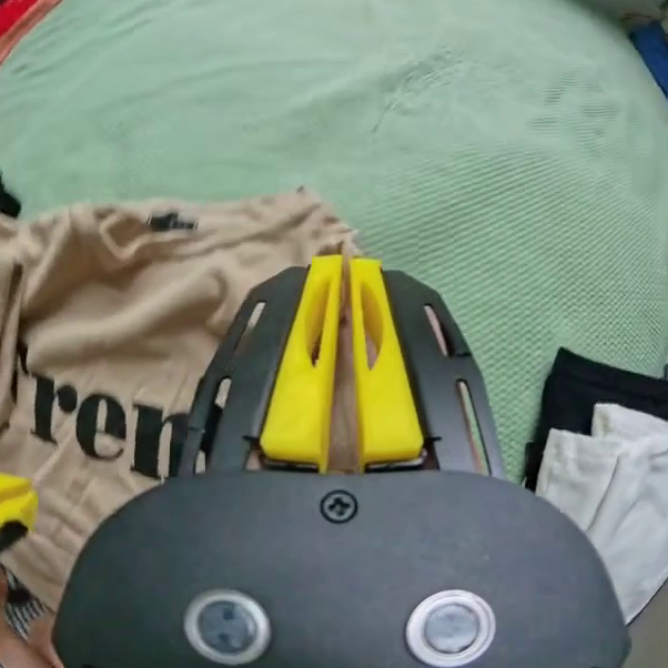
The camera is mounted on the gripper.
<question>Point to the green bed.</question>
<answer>(370, 64)</answer>
